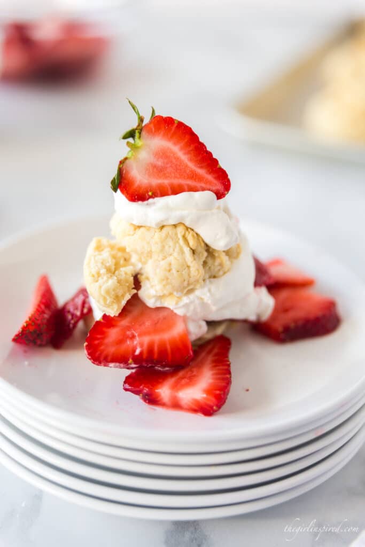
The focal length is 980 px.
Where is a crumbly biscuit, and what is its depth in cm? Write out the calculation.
Pixel: (172, 256)
Endpoints: (111, 233), (224, 273)
Apparent size = sqrt((224 - 111)^2 + (273 - 233)^2) = 120 px
Physical size: about 4.8 cm
Distance from the camera = focal length * physical size / apparent size = 980 * 4.8 / 120 = 39.2 cm
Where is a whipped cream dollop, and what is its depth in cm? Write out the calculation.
Pixel: (186, 213)
Endpoints: (115, 202), (238, 226)
Apparent size = sqrt((238 - 115)^2 + (226 - 202)^2) = 125 px
Physical size: about 5.0 cm
Distance from the camera = focal length * physical size / apparent size = 980 * 5.0 / 125 = 39.2 cm
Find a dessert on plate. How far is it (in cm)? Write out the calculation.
Pixel: (177, 279)
Endpoints: (153, 110), (194, 412)
Apparent size = sqrt((194 - 153)^2 + (412 - 110)^2) = 305 px
Physical size: about 12.2 cm
Distance from the camera = focal length * physical size / apparent size = 980 * 12.2 / 305 = 39.2 cm
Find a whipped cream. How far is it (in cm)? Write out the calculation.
Pixel: (220, 238)
Endpoints: (118, 190), (251, 320)
Apparent size = sqrt((251 - 118)^2 + (320 - 190)^2) = 186 px
Physical size: about 7.5 cm
Distance from the camera = focal length * physical size / apparent size = 980 * 7.5 / 186 = 39.5 cm
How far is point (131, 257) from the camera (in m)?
0.397
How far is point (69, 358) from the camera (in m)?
0.405
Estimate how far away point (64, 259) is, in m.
0.473
